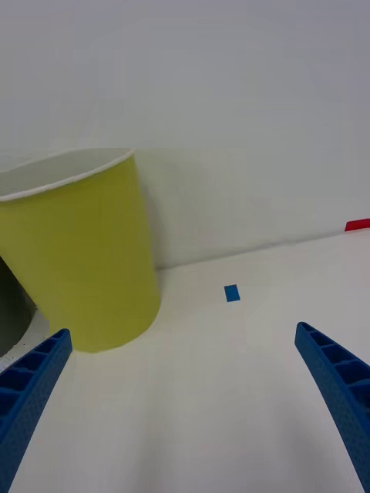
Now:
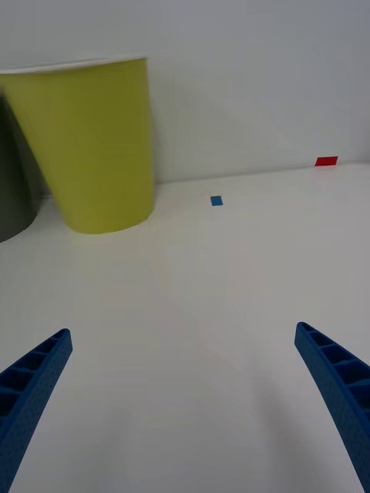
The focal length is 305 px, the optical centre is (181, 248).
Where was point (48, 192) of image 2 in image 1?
hidden
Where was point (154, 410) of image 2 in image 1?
out of view
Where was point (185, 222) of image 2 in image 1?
[195, 329]
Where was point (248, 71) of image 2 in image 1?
[255, 142]
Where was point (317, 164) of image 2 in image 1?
[347, 229]
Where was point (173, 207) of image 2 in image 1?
[182, 305]
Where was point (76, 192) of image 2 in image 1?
[63, 312]
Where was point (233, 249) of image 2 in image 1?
[256, 377]
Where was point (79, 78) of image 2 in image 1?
[47, 201]
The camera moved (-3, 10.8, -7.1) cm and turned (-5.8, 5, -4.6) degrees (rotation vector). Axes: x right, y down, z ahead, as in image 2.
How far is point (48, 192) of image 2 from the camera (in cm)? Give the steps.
Same point in image 1: hidden, so can't triangulate
Depth by eye ~ 61.0 cm
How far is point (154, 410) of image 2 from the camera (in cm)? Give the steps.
Same point in image 1: out of view, so can't triangulate
Depth by eye ~ 23.8 cm
